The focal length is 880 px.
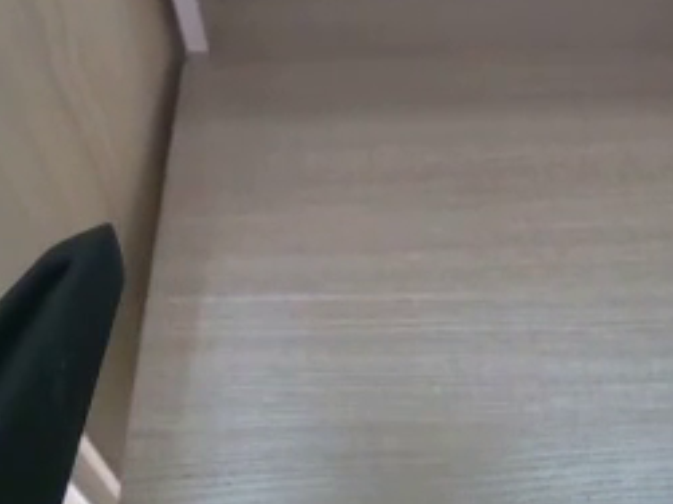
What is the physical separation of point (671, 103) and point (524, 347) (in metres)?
0.214

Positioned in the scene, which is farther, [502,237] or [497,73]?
[497,73]

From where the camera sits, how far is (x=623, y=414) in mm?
443

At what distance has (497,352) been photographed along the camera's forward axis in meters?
0.466

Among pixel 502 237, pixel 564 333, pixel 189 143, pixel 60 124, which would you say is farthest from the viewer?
pixel 189 143

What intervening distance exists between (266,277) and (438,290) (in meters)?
0.097

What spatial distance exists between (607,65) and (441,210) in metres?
0.170

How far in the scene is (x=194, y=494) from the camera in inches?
16.95

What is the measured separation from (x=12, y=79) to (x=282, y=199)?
0.623 feet

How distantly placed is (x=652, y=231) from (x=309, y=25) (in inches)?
10.83

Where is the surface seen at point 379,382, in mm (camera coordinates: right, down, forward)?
(23, 68, 460)

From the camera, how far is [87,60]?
466mm

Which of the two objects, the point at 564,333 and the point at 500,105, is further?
the point at 500,105

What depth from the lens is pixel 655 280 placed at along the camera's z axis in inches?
19.23

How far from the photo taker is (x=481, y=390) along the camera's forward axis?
1.489 feet

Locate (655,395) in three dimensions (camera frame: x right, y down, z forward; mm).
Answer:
(166, 74, 448)

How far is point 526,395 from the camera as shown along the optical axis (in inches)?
17.78

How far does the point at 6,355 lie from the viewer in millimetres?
107

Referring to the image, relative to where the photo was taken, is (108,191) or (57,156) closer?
(57,156)

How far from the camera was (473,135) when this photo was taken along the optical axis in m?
0.559

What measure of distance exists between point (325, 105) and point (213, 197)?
10.0 centimetres

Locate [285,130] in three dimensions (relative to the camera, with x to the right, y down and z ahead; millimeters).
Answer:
(-31, -77, 567)

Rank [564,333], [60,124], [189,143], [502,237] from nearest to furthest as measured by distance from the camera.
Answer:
1. [60,124]
2. [564,333]
3. [502,237]
4. [189,143]
